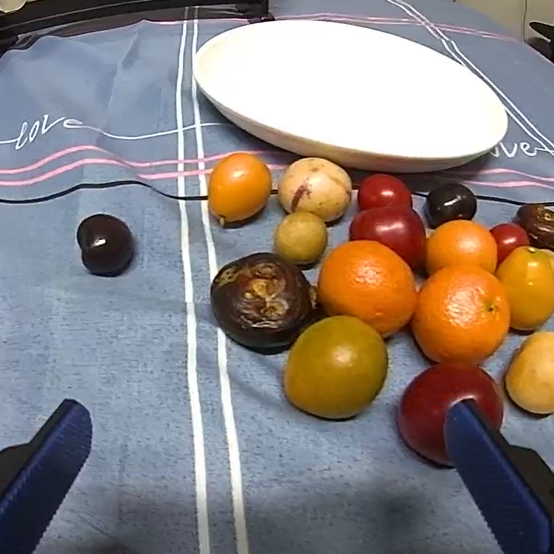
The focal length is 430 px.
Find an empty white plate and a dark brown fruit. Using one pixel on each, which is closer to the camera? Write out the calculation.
Empty white plate: pixel (350, 93), depth ≈ 34.4 cm
Dark brown fruit: pixel (263, 299), depth ≈ 18.0 cm
Depths: 18.0 < 34.4
Closer: dark brown fruit
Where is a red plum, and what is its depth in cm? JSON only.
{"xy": [435, 402], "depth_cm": 14.1}
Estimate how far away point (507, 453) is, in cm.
7.8
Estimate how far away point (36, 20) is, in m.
0.41
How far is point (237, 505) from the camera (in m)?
0.14
